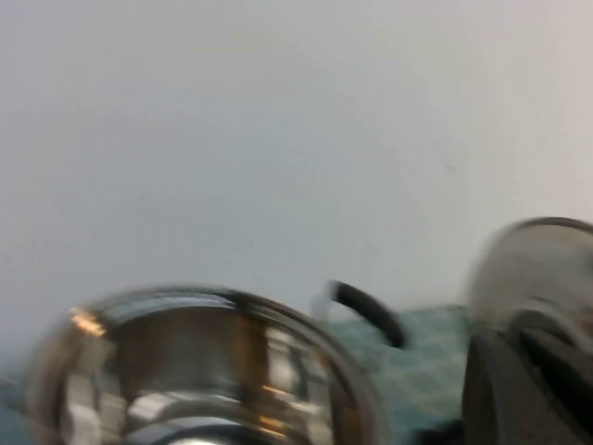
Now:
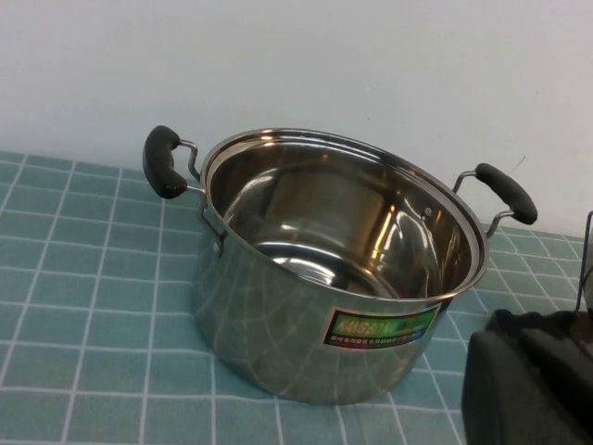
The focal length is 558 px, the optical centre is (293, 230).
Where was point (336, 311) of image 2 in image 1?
out of view
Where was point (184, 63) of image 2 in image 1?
out of view
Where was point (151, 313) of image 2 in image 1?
out of view
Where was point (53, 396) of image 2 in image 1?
out of view
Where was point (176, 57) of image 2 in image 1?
out of view
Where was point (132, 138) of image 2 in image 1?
out of view
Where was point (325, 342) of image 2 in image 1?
out of view
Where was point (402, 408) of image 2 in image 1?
out of view
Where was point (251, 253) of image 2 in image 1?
out of view
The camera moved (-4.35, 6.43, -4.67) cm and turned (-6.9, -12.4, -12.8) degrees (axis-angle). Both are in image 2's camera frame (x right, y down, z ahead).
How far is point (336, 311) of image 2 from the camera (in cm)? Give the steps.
In image 1: out of view, so can't triangulate
Depth: about 38.2 cm
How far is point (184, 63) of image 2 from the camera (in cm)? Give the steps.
In image 1: out of view, so can't triangulate
Depth: about 61.1 cm
